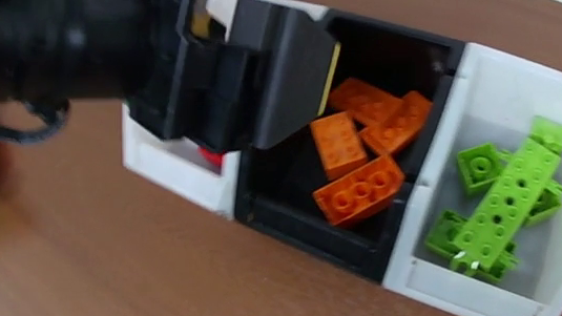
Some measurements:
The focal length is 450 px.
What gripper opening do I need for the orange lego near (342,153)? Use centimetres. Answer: 3.4 centimetres
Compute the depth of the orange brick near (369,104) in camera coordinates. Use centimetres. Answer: 36.6 centimetres
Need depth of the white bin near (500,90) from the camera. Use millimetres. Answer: 321 millimetres
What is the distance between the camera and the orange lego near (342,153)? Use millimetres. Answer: 345 millimetres
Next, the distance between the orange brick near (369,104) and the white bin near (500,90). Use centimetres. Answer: 11.0 centimetres
